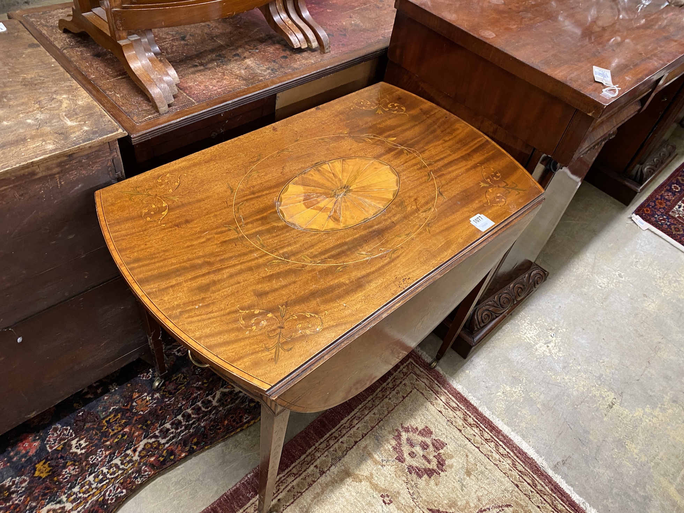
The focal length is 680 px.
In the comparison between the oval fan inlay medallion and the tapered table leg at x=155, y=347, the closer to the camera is the oval fan inlay medallion.
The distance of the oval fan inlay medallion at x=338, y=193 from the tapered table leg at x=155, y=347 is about 0.6 m.
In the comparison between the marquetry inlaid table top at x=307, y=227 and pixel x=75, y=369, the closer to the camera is the marquetry inlaid table top at x=307, y=227.
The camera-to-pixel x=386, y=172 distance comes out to 1.3 m.
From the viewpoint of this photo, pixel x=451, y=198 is 1.3 m away.
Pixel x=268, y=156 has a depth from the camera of 1.3 m.
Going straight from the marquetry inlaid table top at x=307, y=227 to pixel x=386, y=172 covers 0.2 m.
